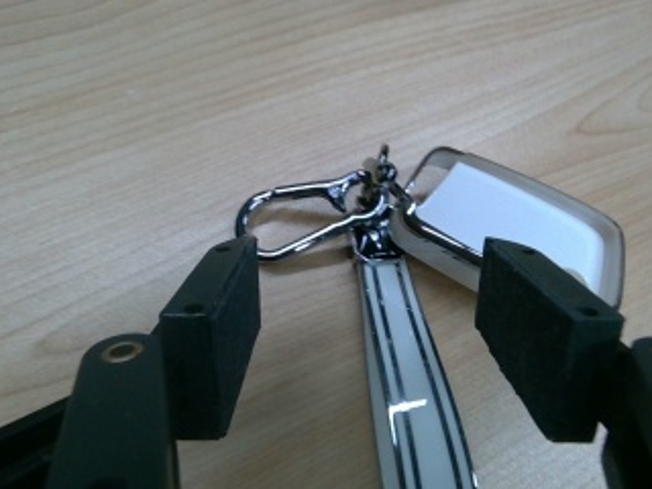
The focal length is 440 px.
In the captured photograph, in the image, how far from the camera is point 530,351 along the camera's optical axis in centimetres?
8.3

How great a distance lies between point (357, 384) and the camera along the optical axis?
0.182 m

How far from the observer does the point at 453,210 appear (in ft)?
0.617

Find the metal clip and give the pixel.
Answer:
[304,214]

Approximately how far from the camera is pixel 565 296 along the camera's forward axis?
78 mm

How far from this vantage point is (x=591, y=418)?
0.076 m

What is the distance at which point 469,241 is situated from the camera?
182 millimetres

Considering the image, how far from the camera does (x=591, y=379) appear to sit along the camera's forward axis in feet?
0.241

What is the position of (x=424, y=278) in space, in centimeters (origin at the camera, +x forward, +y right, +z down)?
(20.8, 4.6, 1.6)

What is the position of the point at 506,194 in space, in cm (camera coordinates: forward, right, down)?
(19.2, 7.9, -2.2)

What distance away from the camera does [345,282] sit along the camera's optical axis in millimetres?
199
